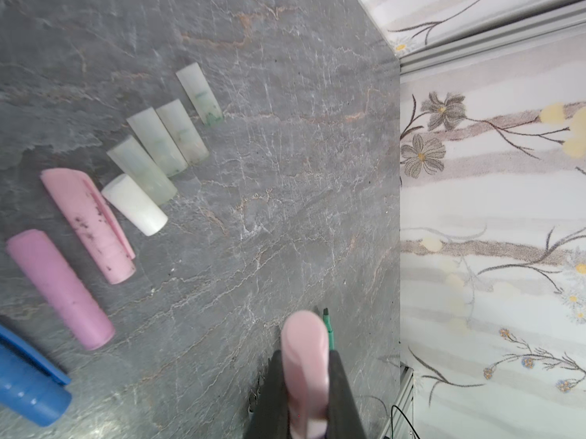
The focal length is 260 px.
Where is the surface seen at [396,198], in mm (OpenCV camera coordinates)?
(227, -44, 560)

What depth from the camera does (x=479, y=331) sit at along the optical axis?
588 millimetres

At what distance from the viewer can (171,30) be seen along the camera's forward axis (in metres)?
0.170

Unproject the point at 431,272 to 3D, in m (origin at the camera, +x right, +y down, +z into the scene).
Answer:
(0.346, 0.122, 0.641)

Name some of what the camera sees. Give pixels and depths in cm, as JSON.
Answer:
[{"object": "white cap", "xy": [135, 204], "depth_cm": 14.6}, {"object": "stained pink clip cap", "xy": [90, 223], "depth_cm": 13.2}, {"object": "pale pink cap", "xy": [306, 343], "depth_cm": 6.6}, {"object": "purple cap", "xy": [58, 290], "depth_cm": 12.1}]

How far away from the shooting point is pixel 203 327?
0.196m

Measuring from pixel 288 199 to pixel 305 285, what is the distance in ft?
0.305

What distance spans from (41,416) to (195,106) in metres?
0.167

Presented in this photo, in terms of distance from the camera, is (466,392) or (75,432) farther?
(466,392)

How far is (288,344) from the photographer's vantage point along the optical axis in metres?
0.066

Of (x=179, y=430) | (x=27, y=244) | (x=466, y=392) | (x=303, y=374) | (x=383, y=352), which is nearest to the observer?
(x=303, y=374)

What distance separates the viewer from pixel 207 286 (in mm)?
197

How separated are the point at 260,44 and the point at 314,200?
0.155m

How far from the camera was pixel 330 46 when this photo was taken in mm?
324

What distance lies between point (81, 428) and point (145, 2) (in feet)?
0.722

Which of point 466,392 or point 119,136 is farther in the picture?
point 466,392

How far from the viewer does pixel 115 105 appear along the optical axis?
148 mm

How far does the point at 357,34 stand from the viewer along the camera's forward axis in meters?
0.388
